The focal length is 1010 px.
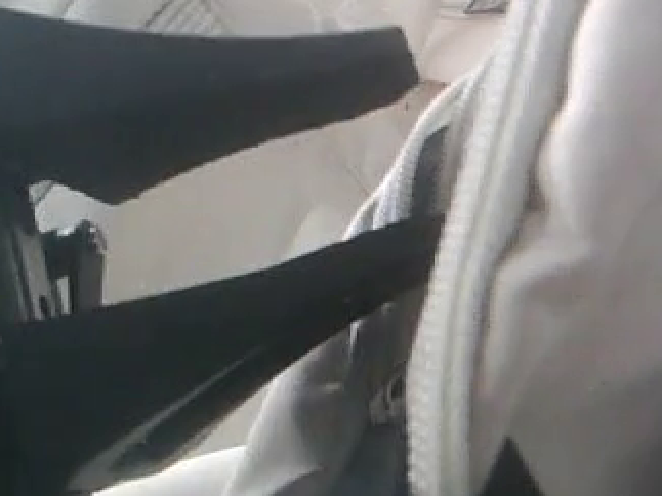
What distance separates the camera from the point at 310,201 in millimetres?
470

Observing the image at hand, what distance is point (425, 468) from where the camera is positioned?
0.317ft

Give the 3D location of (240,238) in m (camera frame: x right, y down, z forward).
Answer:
(-0.042, -0.004, 0.478)

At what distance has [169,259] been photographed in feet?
1.58

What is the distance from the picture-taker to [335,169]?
46.6 cm

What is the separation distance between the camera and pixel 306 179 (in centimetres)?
46.7

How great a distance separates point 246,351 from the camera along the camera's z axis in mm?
161

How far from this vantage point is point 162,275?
483 mm

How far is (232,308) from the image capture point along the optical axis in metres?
0.16

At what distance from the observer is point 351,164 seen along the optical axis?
1.526ft
